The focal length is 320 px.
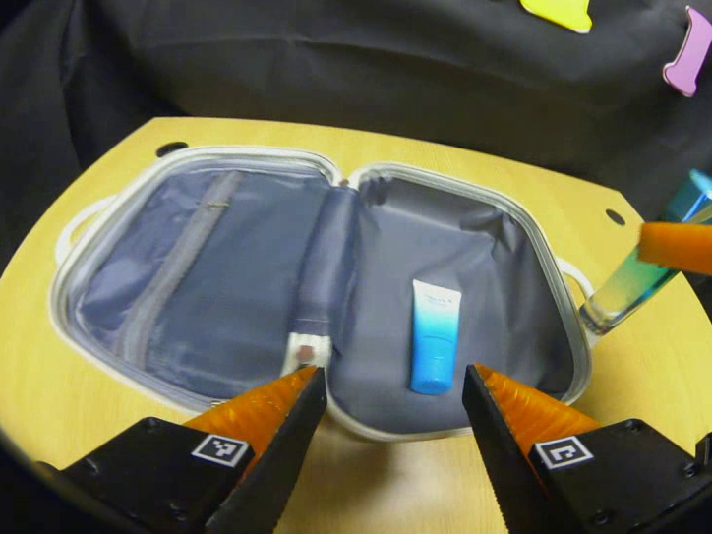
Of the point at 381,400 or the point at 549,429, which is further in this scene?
the point at 381,400

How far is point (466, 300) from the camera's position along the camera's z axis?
0.287 meters

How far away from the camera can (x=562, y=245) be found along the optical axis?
394mm

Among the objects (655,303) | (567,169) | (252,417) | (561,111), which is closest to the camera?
(252,417)

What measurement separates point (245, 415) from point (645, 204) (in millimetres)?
953

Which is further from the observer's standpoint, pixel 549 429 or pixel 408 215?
pixel 408 215

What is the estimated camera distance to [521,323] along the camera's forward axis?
0.848 feet

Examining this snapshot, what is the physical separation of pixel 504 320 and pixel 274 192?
263 millimetres

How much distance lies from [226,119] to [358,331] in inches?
20.55

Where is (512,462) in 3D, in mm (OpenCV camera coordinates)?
(43, 68, 67)

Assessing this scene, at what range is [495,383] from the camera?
11.8 cm

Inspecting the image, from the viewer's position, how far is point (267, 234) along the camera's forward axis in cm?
25.2

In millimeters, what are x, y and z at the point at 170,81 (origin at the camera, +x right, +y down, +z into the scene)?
(-386, -389, 423)

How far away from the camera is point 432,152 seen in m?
0.513

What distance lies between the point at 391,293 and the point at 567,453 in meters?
0.224

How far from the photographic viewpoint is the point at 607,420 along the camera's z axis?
0.209m

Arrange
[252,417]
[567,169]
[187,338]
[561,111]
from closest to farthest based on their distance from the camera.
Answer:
1. [252,417]
2. [187,338]
3. [561,111]
4. [567,169]

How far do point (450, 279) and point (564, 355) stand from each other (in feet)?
0.464

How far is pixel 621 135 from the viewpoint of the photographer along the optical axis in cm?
43.0

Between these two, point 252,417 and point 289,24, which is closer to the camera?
point 252,417

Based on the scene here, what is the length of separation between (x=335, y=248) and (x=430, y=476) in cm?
20.8

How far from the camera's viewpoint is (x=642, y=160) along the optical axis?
0.460 meters

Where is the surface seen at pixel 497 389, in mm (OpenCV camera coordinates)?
(57, 60, 112)
